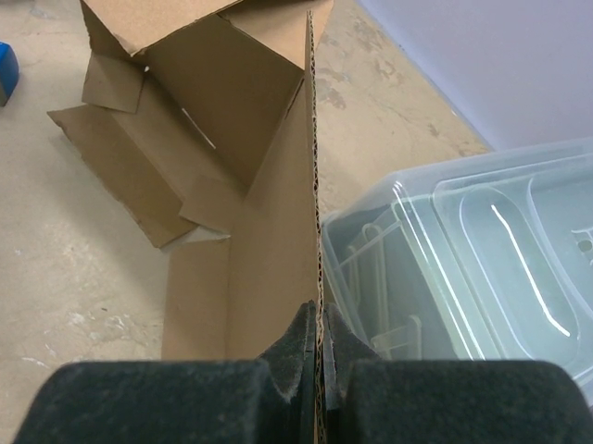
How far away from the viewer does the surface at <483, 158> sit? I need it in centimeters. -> Maybe 30.8 centimeters.
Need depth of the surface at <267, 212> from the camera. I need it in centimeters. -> 25.1 centimeters from the camera.
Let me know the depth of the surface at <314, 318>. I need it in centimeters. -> The depth is 12.0 centimeters.
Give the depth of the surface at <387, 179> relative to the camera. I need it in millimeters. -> Close to 279 millimeters.
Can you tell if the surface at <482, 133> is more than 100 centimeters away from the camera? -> no
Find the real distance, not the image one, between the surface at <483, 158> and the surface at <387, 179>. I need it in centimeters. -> Straight line: 9.1 centimeters.
